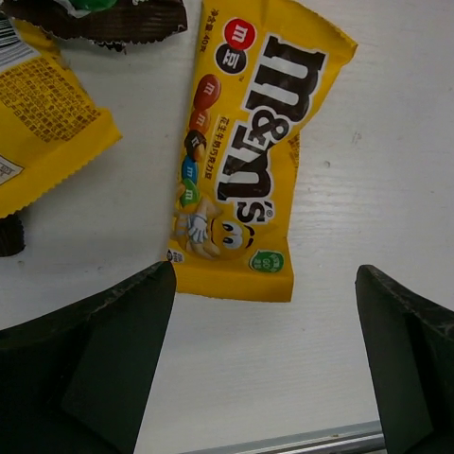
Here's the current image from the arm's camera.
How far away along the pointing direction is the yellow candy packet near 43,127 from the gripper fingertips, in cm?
about 2.5 centimetres
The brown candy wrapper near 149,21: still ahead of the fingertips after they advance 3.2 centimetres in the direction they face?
yep
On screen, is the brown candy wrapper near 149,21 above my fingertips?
yep
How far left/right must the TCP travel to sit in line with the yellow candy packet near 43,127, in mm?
left: 75 millimetres
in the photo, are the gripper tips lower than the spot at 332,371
nope
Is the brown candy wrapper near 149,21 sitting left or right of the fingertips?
left
